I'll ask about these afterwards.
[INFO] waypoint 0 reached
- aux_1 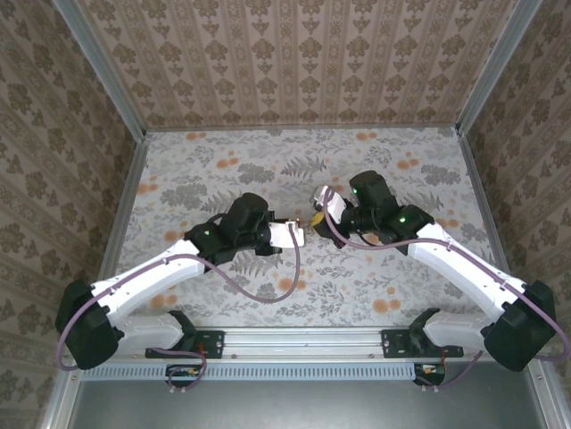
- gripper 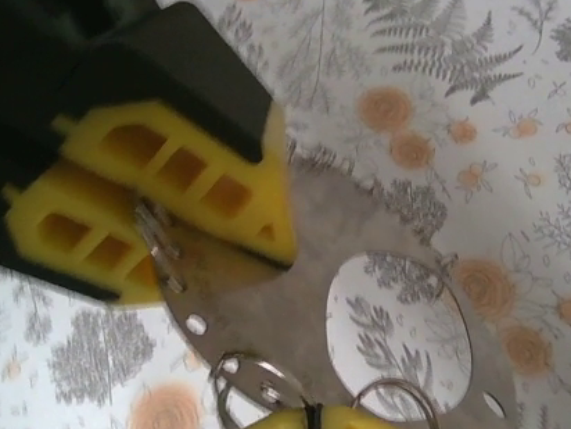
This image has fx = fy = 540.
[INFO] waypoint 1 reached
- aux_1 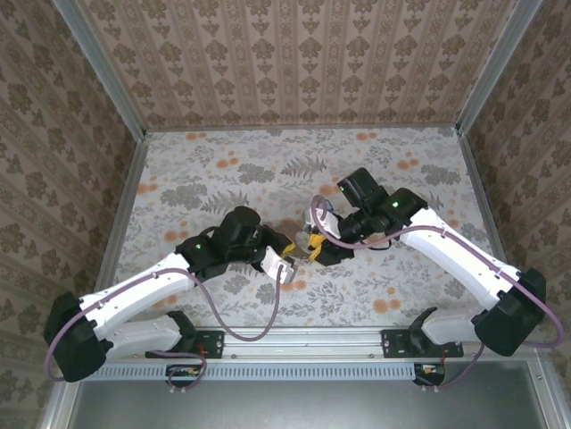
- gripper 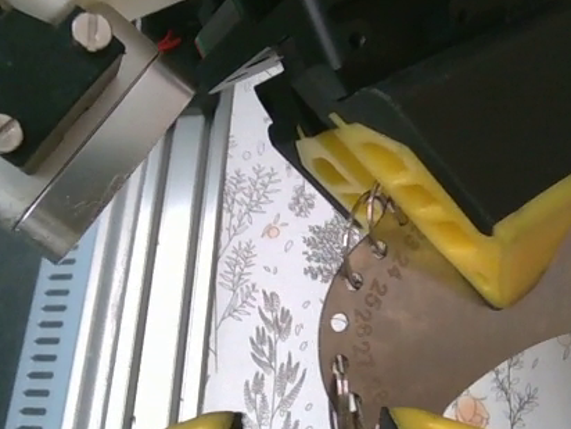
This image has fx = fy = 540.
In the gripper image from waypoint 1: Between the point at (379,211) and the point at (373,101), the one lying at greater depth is the point at (379,211).
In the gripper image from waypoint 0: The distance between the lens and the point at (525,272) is 31.7 centimeters.
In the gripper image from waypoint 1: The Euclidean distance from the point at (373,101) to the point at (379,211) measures 3.7 centimeters.
